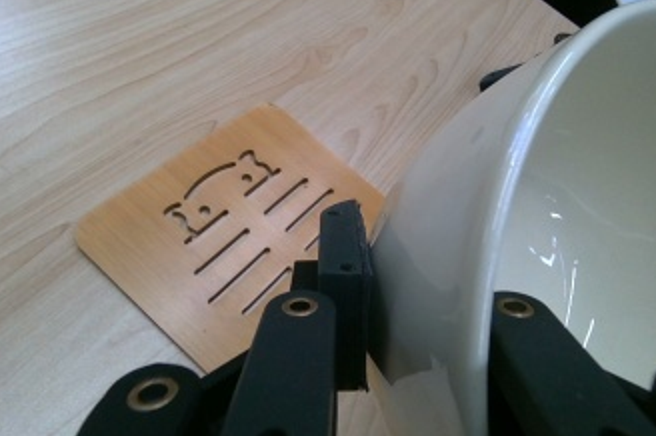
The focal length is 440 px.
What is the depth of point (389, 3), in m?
0.378
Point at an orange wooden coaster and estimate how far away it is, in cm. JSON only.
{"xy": [197, 239], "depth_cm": 21.8}
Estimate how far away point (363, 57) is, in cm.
33.1
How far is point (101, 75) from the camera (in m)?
0.253
